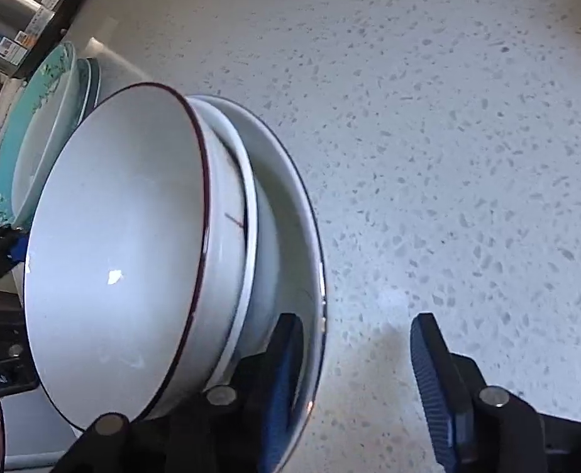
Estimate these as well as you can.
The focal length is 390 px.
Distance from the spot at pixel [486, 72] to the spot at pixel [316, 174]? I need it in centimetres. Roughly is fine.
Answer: Approx. 8 centimetres.
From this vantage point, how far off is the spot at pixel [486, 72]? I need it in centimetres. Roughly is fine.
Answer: Approx. 13 centimetres.
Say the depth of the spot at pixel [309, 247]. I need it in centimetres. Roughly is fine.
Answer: Approx. 12 centimetres.
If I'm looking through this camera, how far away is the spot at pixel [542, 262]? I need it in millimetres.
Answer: Approx. 106 millimetres.
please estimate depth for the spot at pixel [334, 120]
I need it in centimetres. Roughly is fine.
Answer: Approx. 16 centimetres.
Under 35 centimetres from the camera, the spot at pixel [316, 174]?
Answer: Yes.
